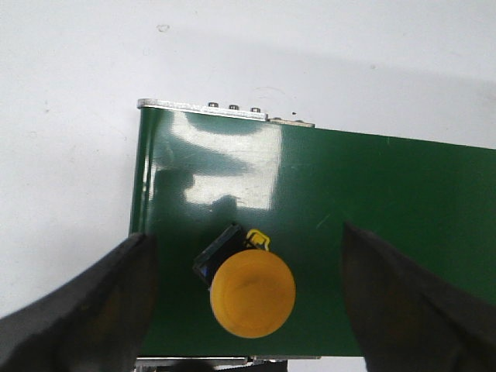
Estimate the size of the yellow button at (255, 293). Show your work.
Real size ≈ 3.7 cm
Edge pixels: (211, 293), (295, 293)
Apparent size = 295 - 211 = 84 px
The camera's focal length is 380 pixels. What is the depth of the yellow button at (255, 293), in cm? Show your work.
Depth = focal length · real size / apparent size = 380 · 3.7 / 84 = 16.7 cm
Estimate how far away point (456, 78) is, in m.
0.347
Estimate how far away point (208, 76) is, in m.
0.306
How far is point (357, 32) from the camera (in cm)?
33.0
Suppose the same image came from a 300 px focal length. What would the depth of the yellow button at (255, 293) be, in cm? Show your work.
Depth = focal length · real size / apparent size = 300 · 3.7 / 84 = 13.2 cm
